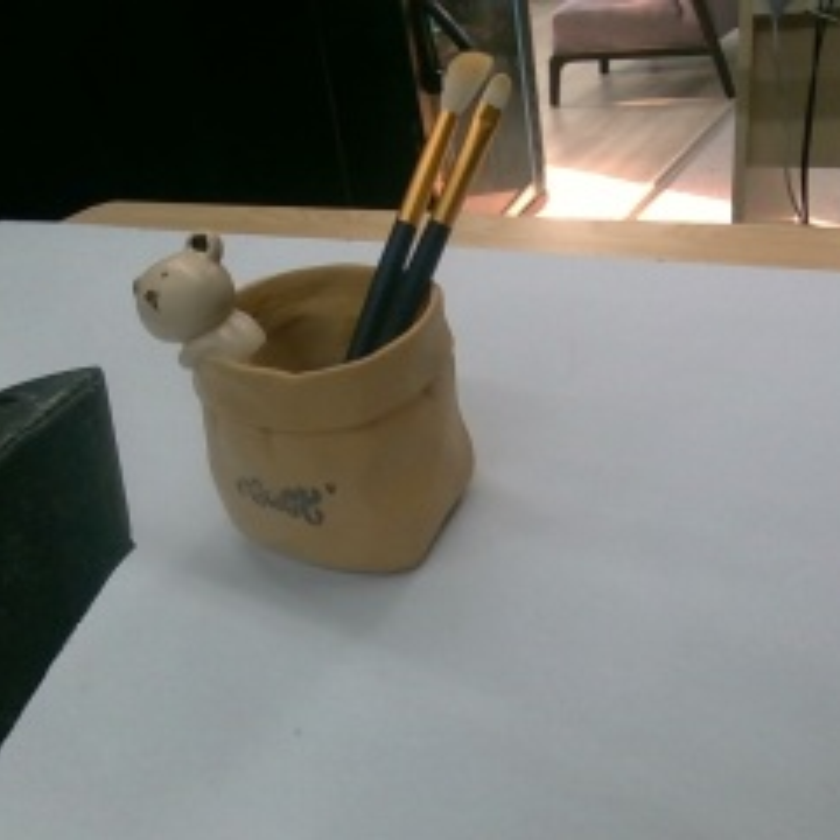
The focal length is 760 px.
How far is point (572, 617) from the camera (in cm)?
21.1
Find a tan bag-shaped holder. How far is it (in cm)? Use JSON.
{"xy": [337, 439], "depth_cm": 20.7}
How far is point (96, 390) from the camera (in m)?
0.09
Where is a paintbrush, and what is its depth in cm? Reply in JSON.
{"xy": [467, 75], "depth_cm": 22.8}
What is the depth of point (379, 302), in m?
0.23
